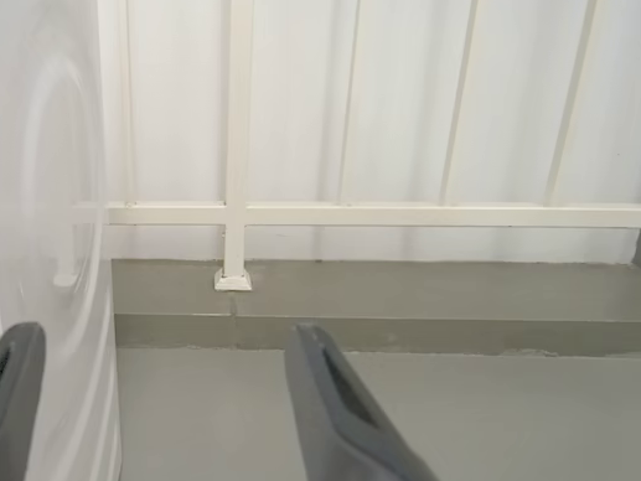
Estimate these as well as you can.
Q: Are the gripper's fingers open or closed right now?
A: Open
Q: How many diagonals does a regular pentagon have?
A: A regular pentagon has five diagonals.
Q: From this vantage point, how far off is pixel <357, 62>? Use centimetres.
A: 127 centimeters
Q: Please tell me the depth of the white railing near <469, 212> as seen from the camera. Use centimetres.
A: 139 centimeters
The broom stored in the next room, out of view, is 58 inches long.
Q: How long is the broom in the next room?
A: 58 inches
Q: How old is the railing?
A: Can't tell from the photo
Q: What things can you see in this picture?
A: Railing, wall, ledge, floor, glossy white object, gripper fingers
